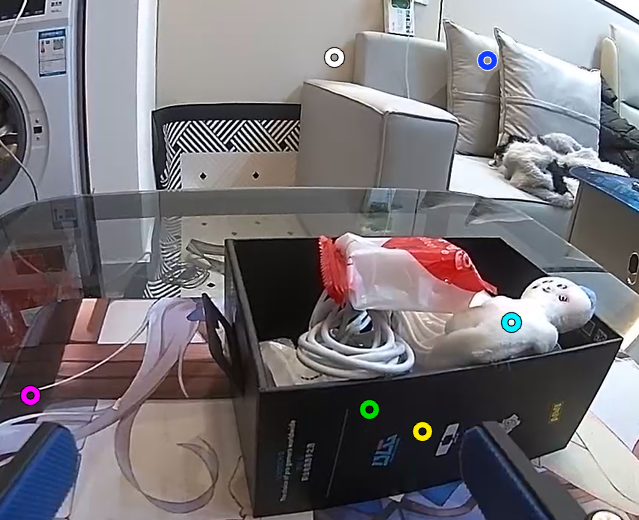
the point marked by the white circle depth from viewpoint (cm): 155.8
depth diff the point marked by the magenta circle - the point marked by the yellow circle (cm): 4.3
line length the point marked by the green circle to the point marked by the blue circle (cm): 153.1
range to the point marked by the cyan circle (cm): 16.6
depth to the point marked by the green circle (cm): 15.3
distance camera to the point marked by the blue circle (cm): 137.8
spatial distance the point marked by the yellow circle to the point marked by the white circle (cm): 160.5
